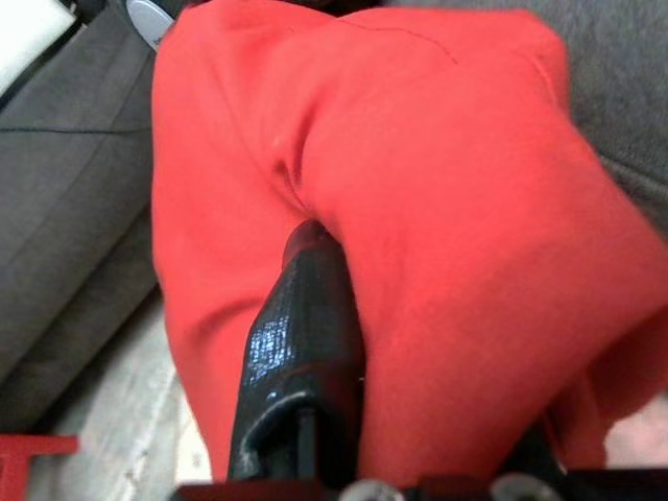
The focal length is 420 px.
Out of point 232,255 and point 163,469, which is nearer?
point 232,255

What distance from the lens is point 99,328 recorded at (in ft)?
2.783

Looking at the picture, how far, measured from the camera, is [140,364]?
2.893 feet

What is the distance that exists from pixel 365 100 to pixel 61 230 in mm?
774

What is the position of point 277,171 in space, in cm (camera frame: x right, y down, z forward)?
(-1.3, -1.6, 9.7)

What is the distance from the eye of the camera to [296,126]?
0.271ft

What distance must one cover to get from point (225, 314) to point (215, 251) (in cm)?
2.0

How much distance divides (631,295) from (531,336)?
0.67 inches

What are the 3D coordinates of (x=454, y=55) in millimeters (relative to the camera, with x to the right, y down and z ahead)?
(21, -32, 72)

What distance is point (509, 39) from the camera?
75 millimetres

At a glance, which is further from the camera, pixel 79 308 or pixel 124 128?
pixel 79 308

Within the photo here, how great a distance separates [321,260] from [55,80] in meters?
0.803

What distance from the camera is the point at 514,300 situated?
0.064 metres

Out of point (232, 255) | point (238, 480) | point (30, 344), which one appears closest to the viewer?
point (238, 480)

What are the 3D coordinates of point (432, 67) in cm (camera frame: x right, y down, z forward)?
(1.7, -3.0, 7.2)

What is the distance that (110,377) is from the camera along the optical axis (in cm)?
93.1

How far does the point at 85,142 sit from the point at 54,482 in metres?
0.718

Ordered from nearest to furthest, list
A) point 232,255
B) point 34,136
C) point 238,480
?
1. point 238,480
2. point 232,255
3. point 34,136

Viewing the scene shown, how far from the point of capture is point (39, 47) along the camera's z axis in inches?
32.24

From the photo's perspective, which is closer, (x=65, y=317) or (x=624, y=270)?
(x=624, y=270)

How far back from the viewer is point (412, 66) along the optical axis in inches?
2.91

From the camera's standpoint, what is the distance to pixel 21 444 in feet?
2.683

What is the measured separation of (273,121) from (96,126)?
0.684 meters
